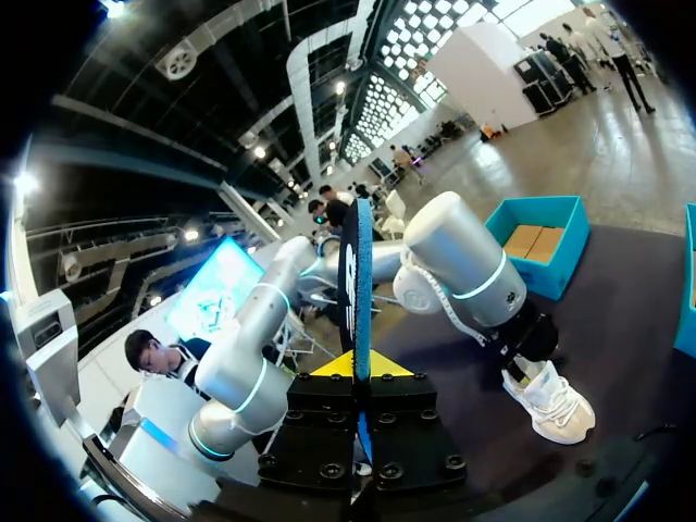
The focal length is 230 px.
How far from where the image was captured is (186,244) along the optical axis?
527.2 cm

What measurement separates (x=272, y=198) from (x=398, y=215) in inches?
225.79

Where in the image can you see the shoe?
[548,397]

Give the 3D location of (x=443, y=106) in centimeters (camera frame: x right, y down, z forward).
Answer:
(255.1, -516.8, 568.1)

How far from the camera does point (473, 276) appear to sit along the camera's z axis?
0.258 m

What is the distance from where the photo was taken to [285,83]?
4.009 meters

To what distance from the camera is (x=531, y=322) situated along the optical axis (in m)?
0.274

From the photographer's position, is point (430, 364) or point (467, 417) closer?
point (467, 417)

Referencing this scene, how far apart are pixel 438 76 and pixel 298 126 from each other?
4.338 m

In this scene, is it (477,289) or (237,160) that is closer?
(477,289)

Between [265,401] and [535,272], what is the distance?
2.217ft

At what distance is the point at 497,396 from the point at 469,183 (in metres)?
4.258

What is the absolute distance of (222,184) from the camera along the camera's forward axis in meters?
5.341

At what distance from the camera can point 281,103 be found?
14.904ft

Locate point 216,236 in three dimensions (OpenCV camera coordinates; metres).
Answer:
(-4.662, -0.984, 6.185)

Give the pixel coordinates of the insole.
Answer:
[357,273]

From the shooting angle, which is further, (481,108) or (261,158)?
(261,158)

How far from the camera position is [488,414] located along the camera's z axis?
0.406 m

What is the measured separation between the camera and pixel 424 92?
18.279ft
